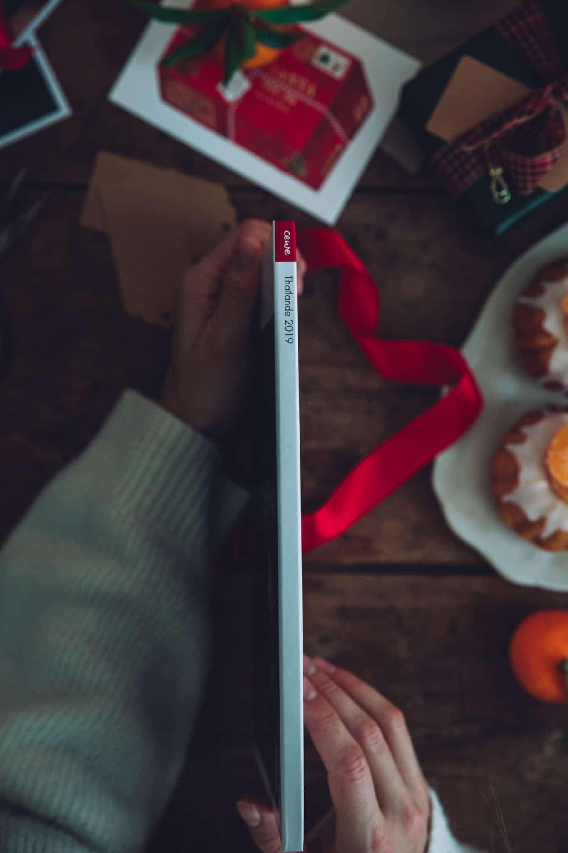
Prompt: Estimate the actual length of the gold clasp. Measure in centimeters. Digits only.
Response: 3.6

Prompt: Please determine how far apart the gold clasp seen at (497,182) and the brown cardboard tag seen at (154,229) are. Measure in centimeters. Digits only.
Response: 21.1

